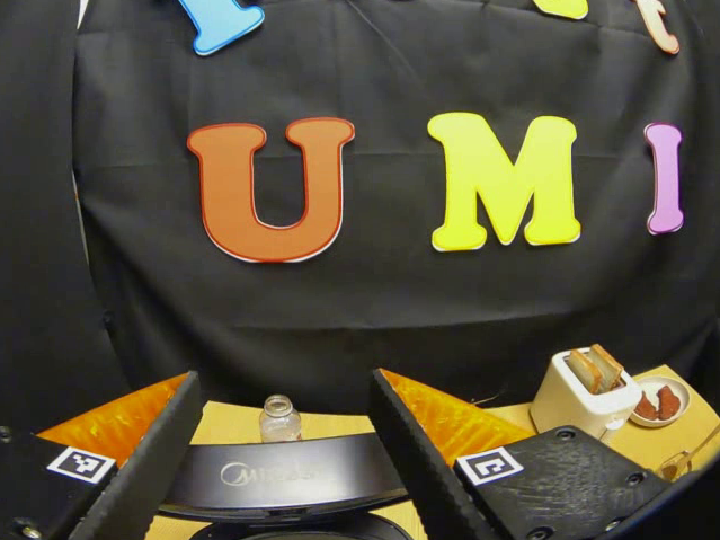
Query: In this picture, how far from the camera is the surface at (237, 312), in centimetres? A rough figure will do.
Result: approx. 69 centimetres
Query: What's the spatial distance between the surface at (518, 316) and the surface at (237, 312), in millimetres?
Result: approx. 591 millimetres
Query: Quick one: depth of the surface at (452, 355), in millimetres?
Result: approx. 739 millimetres
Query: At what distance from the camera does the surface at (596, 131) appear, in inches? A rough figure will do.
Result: approx. 25 inches
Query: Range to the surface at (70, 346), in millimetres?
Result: approx. 536 millimetres
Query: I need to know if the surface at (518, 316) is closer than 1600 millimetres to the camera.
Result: yes
